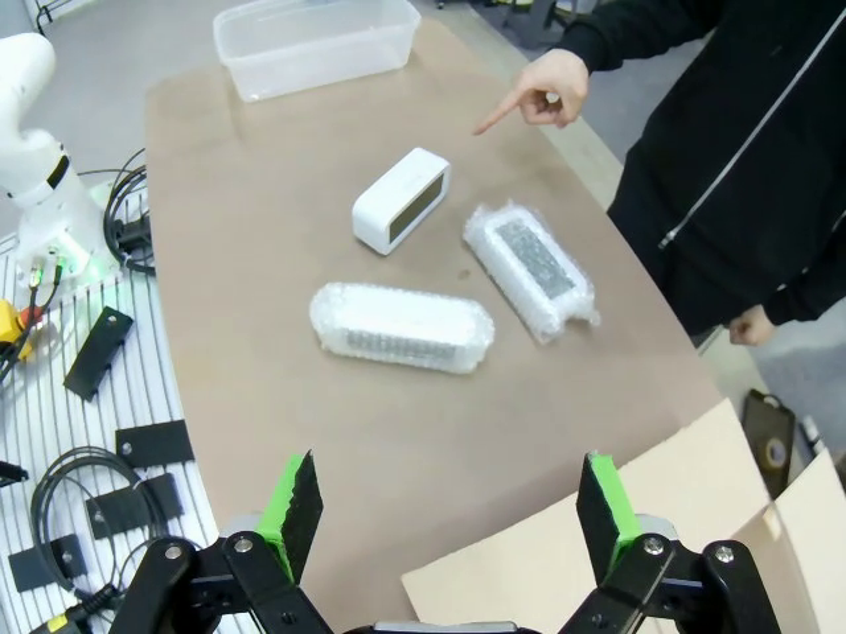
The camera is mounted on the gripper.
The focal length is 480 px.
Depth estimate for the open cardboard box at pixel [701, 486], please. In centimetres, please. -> 36 centimetres
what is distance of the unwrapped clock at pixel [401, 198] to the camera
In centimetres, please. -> 53 centimetres
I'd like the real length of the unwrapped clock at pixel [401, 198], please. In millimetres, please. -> 142 millimetres
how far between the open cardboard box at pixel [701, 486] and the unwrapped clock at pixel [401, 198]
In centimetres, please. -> 43 centimetres
